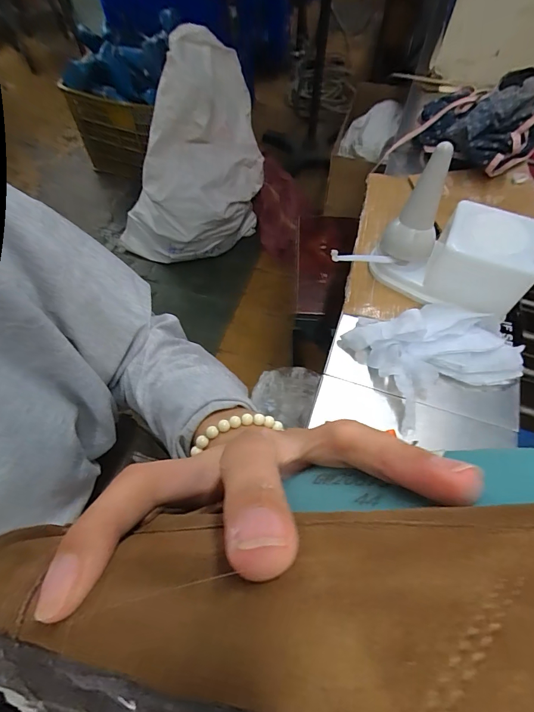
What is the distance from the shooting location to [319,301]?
804mm

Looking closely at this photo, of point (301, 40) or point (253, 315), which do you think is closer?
point (253, 315)

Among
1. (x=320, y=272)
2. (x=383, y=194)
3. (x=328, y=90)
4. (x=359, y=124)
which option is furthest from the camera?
(x=328, y=90)

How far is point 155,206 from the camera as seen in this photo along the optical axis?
1.408 meters

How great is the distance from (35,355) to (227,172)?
4.235 feet

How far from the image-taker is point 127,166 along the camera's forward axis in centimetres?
169.5

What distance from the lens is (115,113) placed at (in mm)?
1487

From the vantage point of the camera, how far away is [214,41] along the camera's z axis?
1.177m

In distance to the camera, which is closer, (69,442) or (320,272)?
(69,442)

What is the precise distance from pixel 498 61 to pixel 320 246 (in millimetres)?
493

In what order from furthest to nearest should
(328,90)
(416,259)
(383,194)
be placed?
(328,90) → (383,194) → (416,259)

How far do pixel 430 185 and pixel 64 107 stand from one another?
215.1cm

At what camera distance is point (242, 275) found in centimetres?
160.9

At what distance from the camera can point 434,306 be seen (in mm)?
514

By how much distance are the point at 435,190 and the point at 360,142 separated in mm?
996

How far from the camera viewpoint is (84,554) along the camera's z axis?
10.0cm

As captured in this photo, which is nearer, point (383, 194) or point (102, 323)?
point (102, 323)

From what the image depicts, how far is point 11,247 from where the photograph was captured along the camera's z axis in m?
0.215

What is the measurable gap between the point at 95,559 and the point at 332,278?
79.6cm

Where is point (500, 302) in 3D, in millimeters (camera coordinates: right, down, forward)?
(288, -66, 472)

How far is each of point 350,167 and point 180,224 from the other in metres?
0.625

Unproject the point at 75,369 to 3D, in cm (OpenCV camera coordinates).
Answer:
(-13.3, 0.9, 26.7)

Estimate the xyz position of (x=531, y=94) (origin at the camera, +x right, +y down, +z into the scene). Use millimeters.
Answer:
(416, -411, 602)
